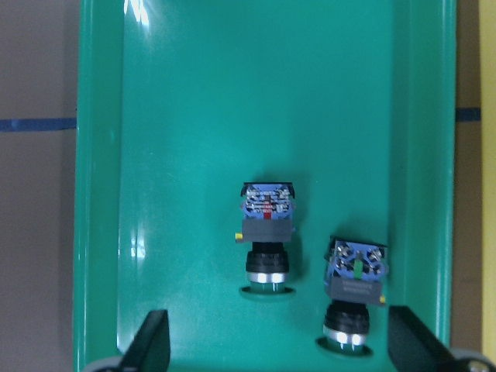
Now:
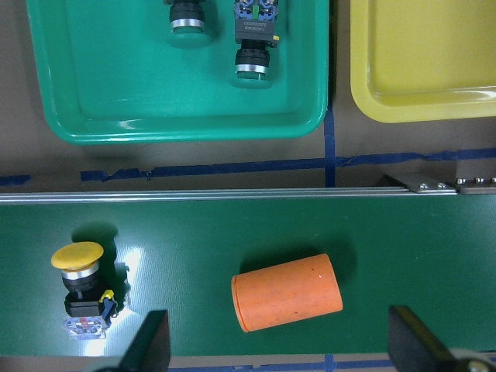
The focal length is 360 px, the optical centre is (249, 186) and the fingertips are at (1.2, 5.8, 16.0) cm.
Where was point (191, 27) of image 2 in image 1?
[273, 284]
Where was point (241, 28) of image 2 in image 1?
[339, 288]
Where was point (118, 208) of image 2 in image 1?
out of view
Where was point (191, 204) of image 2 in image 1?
out of view
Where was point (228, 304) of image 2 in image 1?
out of view
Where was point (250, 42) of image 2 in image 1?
[349, 305]
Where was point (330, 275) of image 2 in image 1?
out of view
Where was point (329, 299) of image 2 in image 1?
out of view
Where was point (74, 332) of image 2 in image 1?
out of view
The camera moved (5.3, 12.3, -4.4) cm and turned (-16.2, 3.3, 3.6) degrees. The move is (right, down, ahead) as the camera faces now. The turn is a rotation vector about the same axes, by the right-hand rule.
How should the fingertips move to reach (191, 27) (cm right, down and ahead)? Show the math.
In image 1: (273, 284)
Lens distortion: small
Without the rotation = (273, 284) rotated by (16.2, -3.3, -3.6) degrees = (254, 179)
Parallax in y = 179 - 27 = 152 px
Pixels from centre = 179 - 186 = -7 px
Depth = (focal length * move down - pixels from centre * move ahead) / parallax = (360 * 12.3 - (-7) * (-4.4)) / 152 = (4428 - 30.8) / 152 = 4397.2 / 152 = 28.9 cm
Right of the camera = (x - centre x) * depth / focal length = (191 - 249) * 28.9 / 360 = -4.7 cm
Down from the camera = (y - centre y) * depth / focal length = (27 - 186) * 28.9 / 360 = -12.8 cm
From the fingertips = (right, down, depth) - fingertips = (-4.7, -12.8, 28.9) - (1.2, 5.8, 16.0) = (-5.9, -18.6, 12.9) cm
Between the fingers? no
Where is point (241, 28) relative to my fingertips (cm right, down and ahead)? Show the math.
In image 1: (339, 288)
Lens distortion: small
Without the rotation = (339, 288) rotated by (16.2, -3.3, -3.6) degrees = (317, 178)
Parallax in y = 178 - 28 = 150 px
Pixels from centre = 178 - 186 = -8 px
Depth = (focal length * move down - pixels from centre * move ahead) / parallax = (360 * 12.3 - (-8) * (-4.4)) / 150 = (4428 - 35.2) / 150 = 4392.8 / 150 = 29.3 cm
Right of the camera = (x - centre x) * depth / focal length = (241 - 249) * 29.3 / 360 = -0.7 cm
Down from the camera = (y - centre y) * depth / focal length = (28 - 186) * 29.3 / 360 = -12.9 cm
From the fingertips = (right, down, depth) - fingertips = (-0.7, -12.9, 29.3) - (1.2, 5.8, 16.0) = (-1.9, -18.7, 13.3) cm
Between the fingers? no
